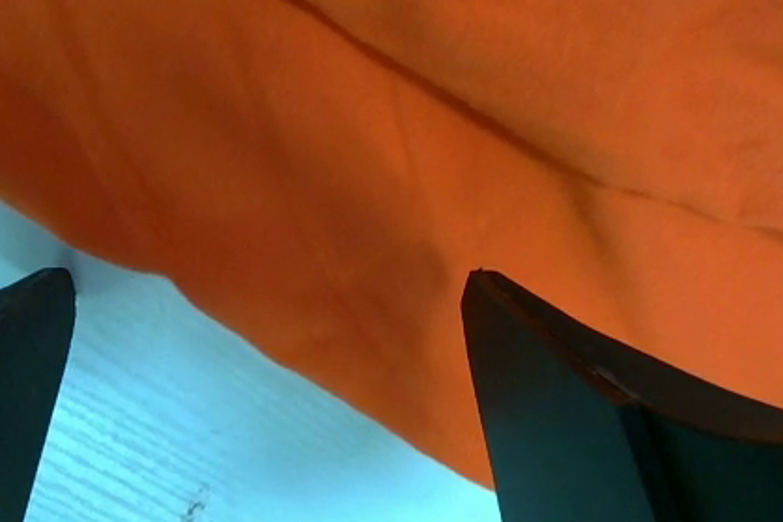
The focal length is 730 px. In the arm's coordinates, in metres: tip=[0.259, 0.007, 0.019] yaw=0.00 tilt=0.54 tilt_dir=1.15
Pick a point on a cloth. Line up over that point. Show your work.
Cloth: pixel (322, 29)
Spot straight below the gripper: (258, 270)
Error right in the image ≈ 0.013 m
Error up in the image ≈ 0.050 m
Image right, in the arm's axes = (cos(yaw), sin(yaw)) = (cos(0.00), sin(0.00)) = (1.000, 0.000)
Image up, in the arm's axes = (-sin(yaw), cos(yaw)) = (0.000, 1.000)
Move = error right × image right + error up × image up = 0.013 × (1.000, 0.000) + 0.050 × (0.000, 1.000) = (0.013, 0.050) m
Goal = tip + move = (0.259, 0.007) + (0.013, 0.050) = (0.272, 0.057) m
Distance to move = √(0.013² + 0.050²) = 0.052 m
Lined up already (within 0.02 m)? 0.052 ≥ 0.02, so no
